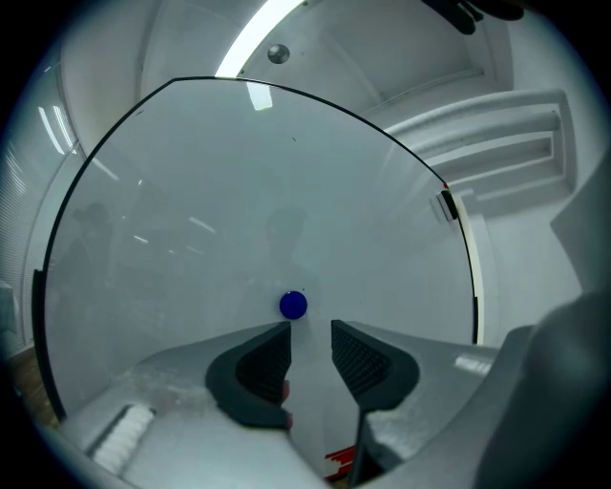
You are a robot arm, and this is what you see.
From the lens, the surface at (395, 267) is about 8.4 in away.
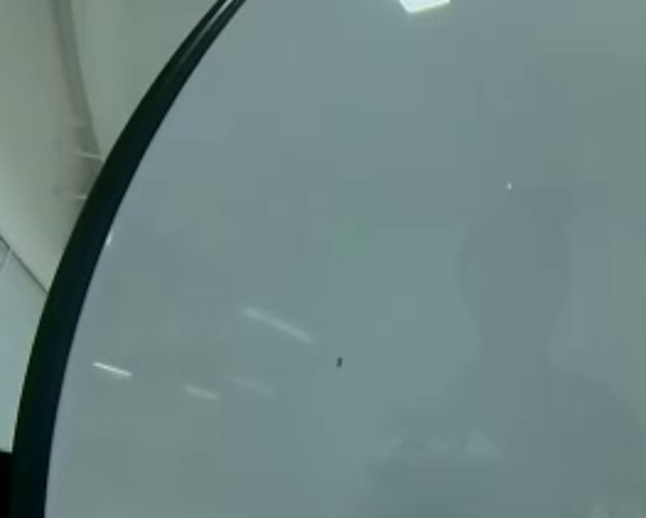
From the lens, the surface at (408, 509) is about 3.2 in away.
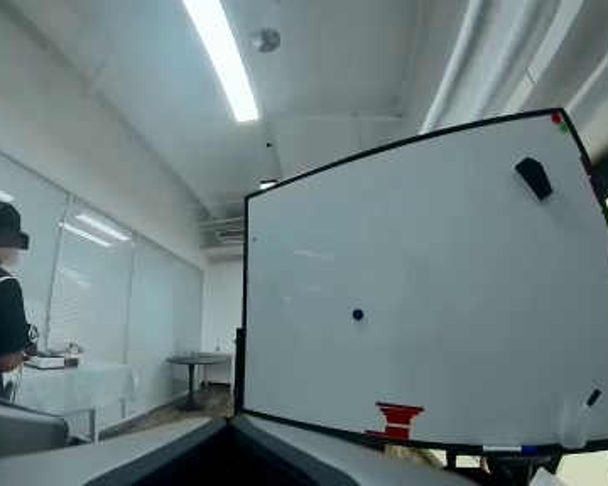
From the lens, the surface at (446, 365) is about 24.3 in away.
